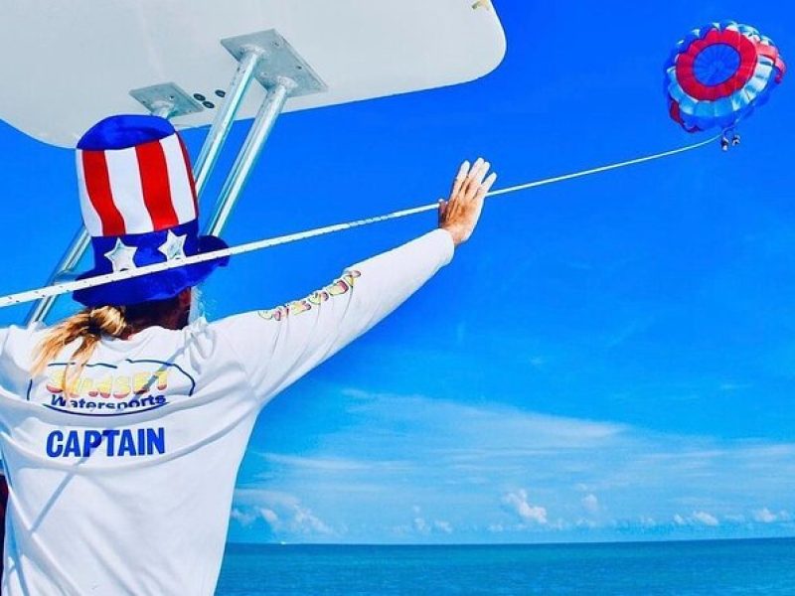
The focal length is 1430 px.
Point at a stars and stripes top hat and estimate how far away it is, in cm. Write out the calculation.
Location: (139, 209)
Edge pixels: (125, 115), (151, 298)
Size in the image = √((151 - 125)² + (298 - 115)²) = 185 px
True size ≈ 31.0 cm
Distance from the camera = focal length · true size / size in the image = 1430 · 31.0 / 185 = 239.6 cm
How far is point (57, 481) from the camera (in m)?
2.224
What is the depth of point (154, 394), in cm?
223.8
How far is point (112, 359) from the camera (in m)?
2.276
